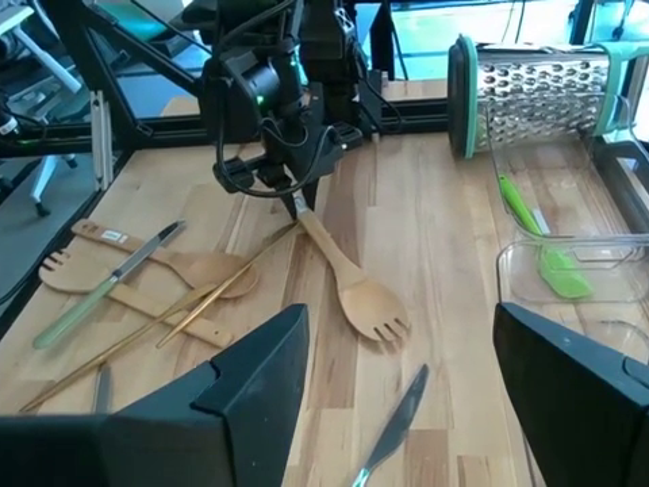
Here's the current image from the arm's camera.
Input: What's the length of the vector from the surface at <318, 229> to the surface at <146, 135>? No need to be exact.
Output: 40 cm.
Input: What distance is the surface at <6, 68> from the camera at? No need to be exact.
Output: 188 cm.
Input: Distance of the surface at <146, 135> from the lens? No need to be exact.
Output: 77 cm.
